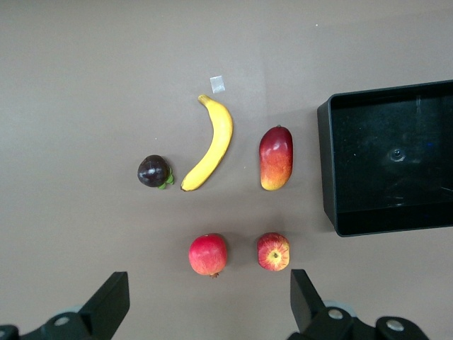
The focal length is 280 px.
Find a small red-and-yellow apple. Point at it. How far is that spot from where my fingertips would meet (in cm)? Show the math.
Where the fingertips would meet: pixel (211, 276), depth ≈ 16.4 cm
Small red-and-yellow apple: pixel (272, 244), depth ≈ 52.2 cm
Forward = object depth - fingertip depth = 52.2 - 16.4 = 35.8 cm
Right of the fingertips ≈ 9.4 cm
Down from the fingertips ≈ 7.4 cm
Straight-line distance = sqrt(forward^2 + right^2 + down^2) = sqrt(35.8^2 + 9.4^2 + 7.4^2) = 37.7 cm
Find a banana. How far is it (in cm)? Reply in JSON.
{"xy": [197, 176], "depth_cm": 53.0}
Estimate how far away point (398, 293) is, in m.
0.58
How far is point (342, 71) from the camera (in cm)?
52.2
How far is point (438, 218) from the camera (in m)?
0.47
